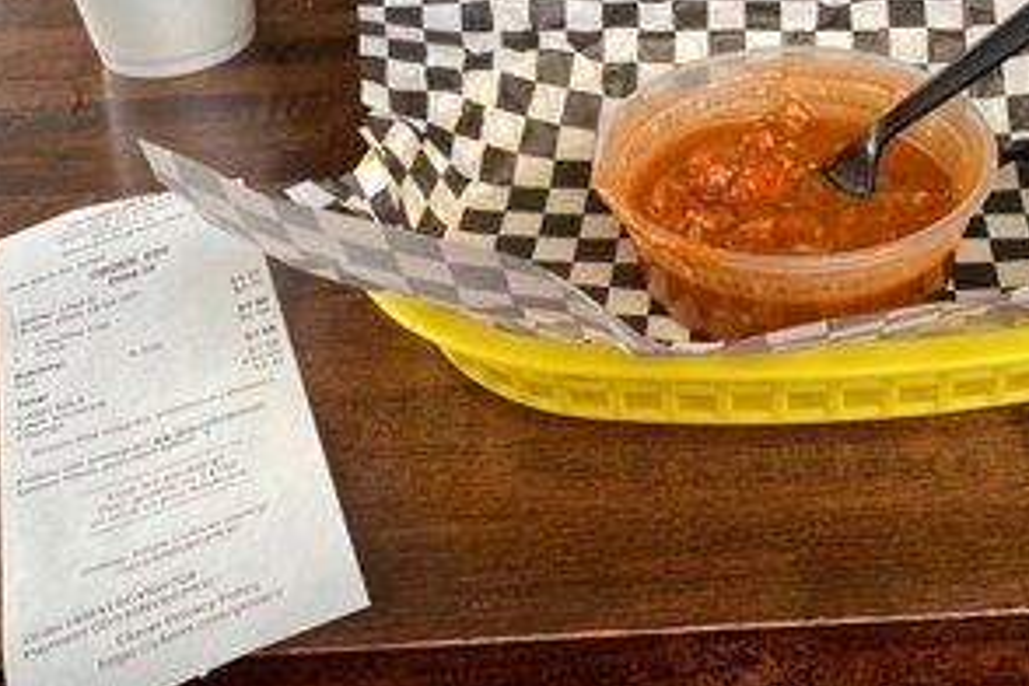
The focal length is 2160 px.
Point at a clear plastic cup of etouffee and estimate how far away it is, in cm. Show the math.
Position in the image: (785, 271)
Edge pixels: (596, 190), (988, 187)
Span in pixels = sqrt((988 - 596)**2 + (190 - 187)**2) = 392 px
Physical span ~ 10.6 cm
Depth = focal length * physical span / span in pixels = 2160 * 10.6 / 392 = 58.4 cm
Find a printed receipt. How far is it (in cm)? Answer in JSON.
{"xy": [148, 463], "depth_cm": 53.6}
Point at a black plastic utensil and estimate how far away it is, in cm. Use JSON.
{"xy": [988, 57], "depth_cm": 59.7}
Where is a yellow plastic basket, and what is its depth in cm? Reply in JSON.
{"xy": [834, 369], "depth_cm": 53.1}
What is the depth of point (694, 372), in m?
0.53
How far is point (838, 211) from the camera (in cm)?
58.8
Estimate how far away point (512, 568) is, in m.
0.51
